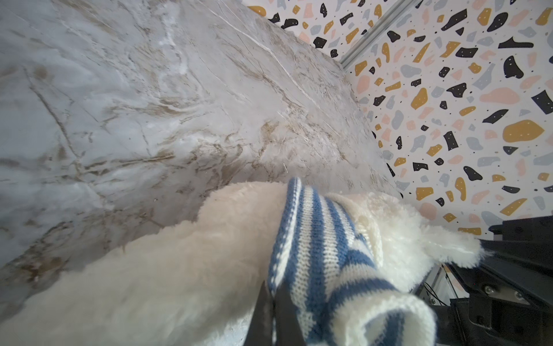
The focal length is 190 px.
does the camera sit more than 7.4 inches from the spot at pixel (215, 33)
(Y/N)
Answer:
Y
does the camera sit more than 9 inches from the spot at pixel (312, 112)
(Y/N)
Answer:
Y
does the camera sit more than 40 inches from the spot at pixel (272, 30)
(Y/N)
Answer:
N
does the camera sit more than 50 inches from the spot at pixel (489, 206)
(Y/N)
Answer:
N
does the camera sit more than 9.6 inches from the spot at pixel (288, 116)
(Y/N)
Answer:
Y
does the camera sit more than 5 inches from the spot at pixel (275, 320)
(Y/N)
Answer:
N
